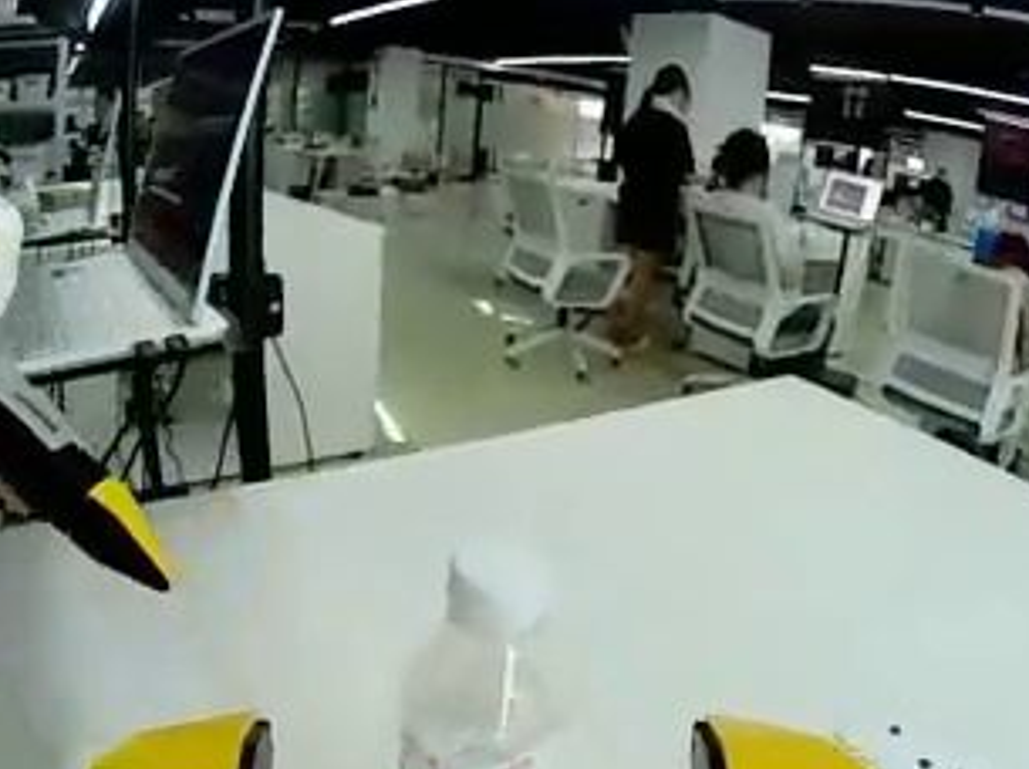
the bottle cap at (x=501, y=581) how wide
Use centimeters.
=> I'd estimate 3.1 centimeters.
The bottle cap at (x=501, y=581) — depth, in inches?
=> That's 8.3 inches.
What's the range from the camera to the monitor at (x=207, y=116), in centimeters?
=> About 55.1 centimeters from the camera.
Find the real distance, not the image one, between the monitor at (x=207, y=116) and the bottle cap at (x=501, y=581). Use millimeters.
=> The distance is about 511 millimeters.
